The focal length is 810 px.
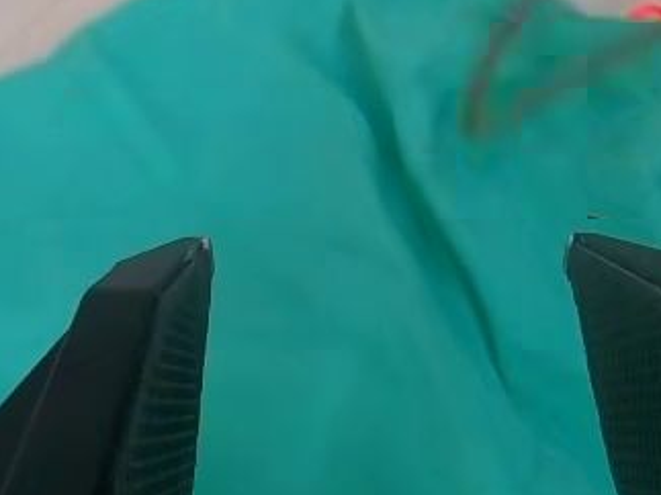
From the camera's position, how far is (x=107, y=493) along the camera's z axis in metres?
0.062

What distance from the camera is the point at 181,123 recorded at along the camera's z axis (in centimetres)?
25.9

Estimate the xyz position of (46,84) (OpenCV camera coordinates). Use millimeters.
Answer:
(-97, -55, 270)

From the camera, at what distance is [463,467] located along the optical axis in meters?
0.202

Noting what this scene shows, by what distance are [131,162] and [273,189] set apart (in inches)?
1.85

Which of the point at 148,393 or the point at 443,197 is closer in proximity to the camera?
the point at 148,393

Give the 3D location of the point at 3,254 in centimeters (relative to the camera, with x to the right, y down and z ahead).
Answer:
(-9.3, 0.2, 23.0)

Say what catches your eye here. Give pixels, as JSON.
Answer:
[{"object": "shorts", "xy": [181, 228]}]

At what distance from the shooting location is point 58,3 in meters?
0.318

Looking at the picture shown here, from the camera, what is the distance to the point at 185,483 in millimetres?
82

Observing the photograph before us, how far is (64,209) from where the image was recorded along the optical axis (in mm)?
240

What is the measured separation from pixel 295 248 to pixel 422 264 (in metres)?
0.037

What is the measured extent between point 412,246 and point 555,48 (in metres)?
0.094

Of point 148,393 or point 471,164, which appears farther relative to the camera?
point 471,164

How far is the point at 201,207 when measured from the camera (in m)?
0.239

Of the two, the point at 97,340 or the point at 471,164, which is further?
the point at 471,164

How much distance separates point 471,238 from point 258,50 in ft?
0.329

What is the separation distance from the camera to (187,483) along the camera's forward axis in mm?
83
